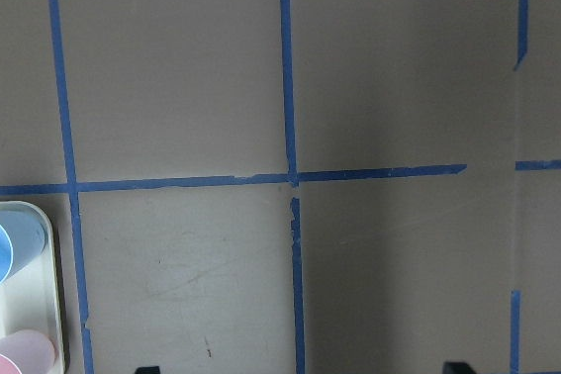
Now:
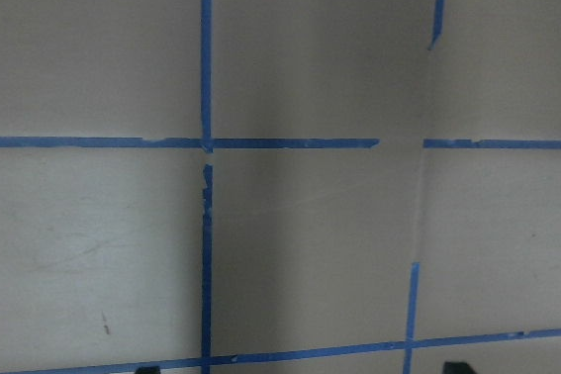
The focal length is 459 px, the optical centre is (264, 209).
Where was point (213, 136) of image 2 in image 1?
[298, 170]
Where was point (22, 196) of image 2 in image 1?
[135, 233]
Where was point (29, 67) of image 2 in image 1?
[139, 122]
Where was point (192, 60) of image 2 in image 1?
[277, 103]
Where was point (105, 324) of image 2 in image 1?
[206, 347]
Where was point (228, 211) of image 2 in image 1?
[316, 241]
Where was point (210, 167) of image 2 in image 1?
[297, 200]
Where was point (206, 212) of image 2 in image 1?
[295, 242]
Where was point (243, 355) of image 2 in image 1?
out of view
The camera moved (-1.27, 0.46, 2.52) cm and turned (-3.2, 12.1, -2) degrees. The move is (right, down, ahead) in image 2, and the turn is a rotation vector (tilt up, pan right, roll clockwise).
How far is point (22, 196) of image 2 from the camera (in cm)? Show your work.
Same point in image 1: (135, 233)
Lens distortion: small
Without the rotation = (135, 233) rotated by (3.2, -12.1, 2) degrees = (22, 202)
Disparity in y = 202 − 196 = 6 px, too small to triangulate
Estimated depth ≈ 44.3 cm
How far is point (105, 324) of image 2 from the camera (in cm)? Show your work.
Same point in image 1: (206, 347)
Lens distortion: small
Without the rotation = (206, 347) rotated by (3.2, -12.1, 2) degrees = (100, 322)
Disparity in x = 100 − 105 = -5 px, too small to triangulate
Estimated depth ≈ 47.9 cm
